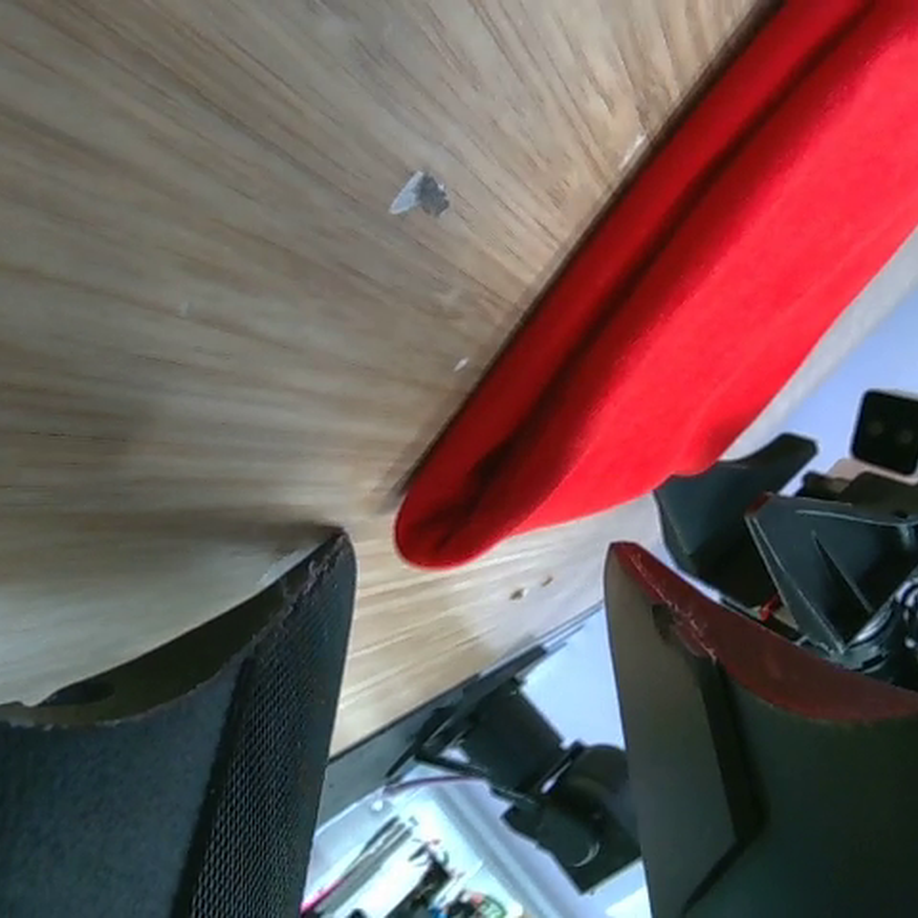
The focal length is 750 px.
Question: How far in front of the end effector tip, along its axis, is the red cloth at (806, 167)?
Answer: approximately 35 millimetres

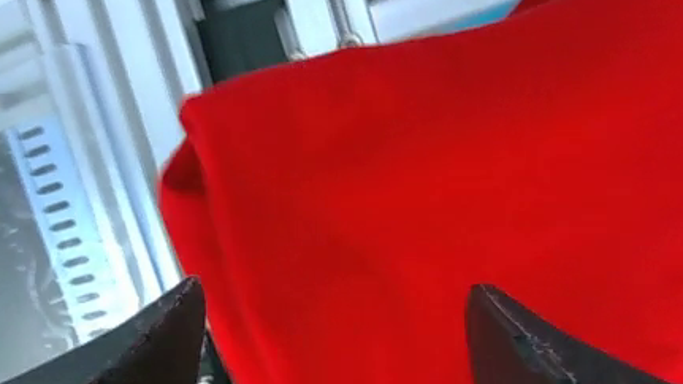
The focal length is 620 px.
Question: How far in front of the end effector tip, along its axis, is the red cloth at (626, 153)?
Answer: approximately 102 millimetres

